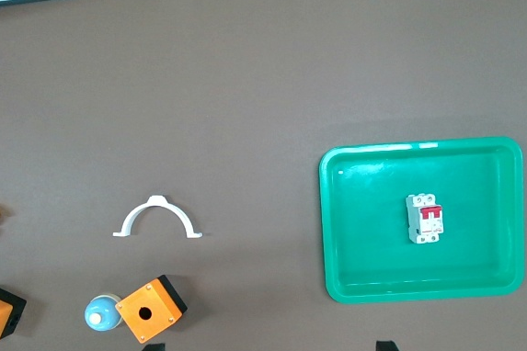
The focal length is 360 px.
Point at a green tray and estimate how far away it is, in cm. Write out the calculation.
Position in the image: (473, 175)
Endpoints: (323, 226), (522, 214)
Apparent span = √((522 − 323)² + (226 − 214)²) = 199 px
Real span ≈ 32.7 cm
Distance from the camera = focal length × real span / apparent span = 360 × 32.7 / 199 = 59.2 cm
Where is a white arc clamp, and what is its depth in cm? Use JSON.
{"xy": [156, 199], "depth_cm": 60.9}
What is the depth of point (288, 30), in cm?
59.0
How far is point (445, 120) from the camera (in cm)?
59.7
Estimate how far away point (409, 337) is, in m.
0.631
